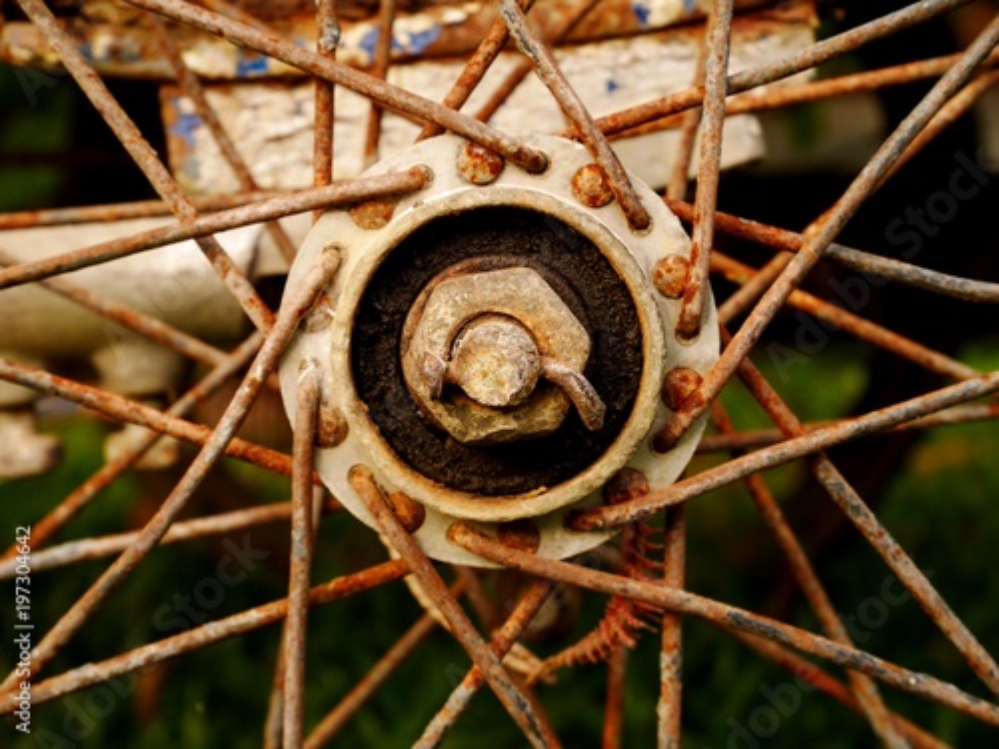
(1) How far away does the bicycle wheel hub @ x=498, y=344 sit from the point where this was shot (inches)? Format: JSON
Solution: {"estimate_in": 8.5}
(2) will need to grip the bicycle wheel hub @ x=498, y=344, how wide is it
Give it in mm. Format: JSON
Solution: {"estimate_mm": 52}
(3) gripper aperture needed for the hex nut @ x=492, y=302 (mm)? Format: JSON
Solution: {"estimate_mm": 21}
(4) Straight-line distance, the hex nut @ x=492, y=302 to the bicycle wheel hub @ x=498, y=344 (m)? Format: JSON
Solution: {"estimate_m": 0.009}
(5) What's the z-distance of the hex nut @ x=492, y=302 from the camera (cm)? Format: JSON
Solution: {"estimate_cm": 22.4}
